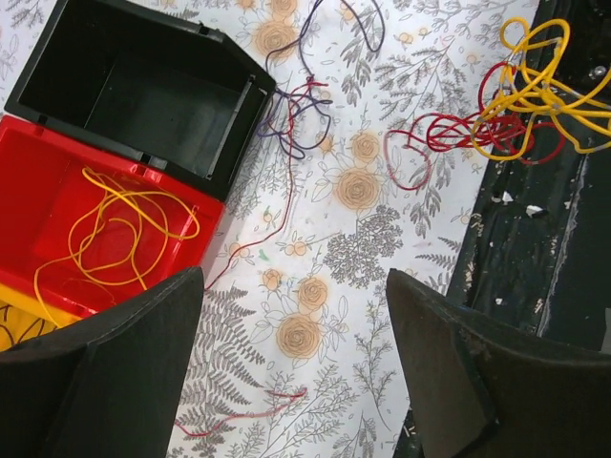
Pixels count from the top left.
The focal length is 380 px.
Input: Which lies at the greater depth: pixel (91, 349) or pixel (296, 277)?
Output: Pixel (296, 277).
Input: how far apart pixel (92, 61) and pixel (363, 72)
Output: 25.5 cm.
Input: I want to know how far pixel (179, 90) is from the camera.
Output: 36.7 cm.
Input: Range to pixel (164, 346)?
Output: 10.9 cm.
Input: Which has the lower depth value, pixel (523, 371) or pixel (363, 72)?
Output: Pixel (523, 371).
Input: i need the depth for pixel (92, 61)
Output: 34.2 cm.
